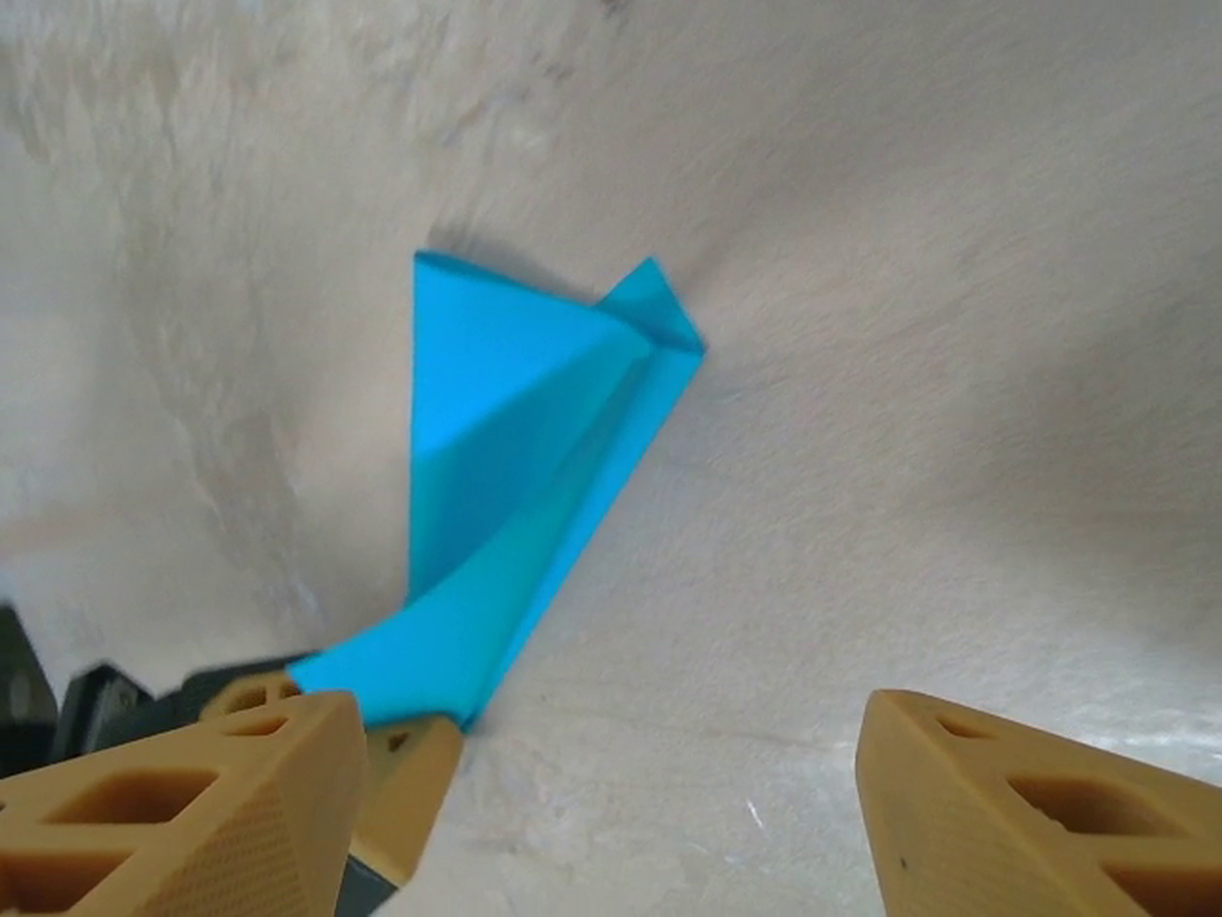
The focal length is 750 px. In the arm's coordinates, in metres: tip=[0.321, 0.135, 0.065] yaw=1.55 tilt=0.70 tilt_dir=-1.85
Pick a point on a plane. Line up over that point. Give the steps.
Plane: pixel (514, 461)
Spot straight below the gripper: (806, 573)
Offset right in the image ≈ -0.072 m
Offset up in the image ≈ 0.007 m
Image right, in the arm's axes = (cos(yaw), sin(yaw)) = (cos(1.55), sin(1.55)) = (0.021, 1.000)
Image up, in the arm's axes = (-sin(yaw), cos(yaw)) = (-1.000, 0.021)
Move = offset right * image right + offset up * image up = -0.072 * (0.021, 1.000) + 0.007 * (-1.000, 0.021) = (-0.009, -0.072) m
New position = tip + move = (0.321, 0.135) + (-0.009, -0.072) = (0.312, 0.063) m
Distance to move = sqrt((-0.009)^2 + (-0.072)^2) = 0.073 m
Lined up before the move (within 0.02 m)? 0.073 >= 0.02, so no
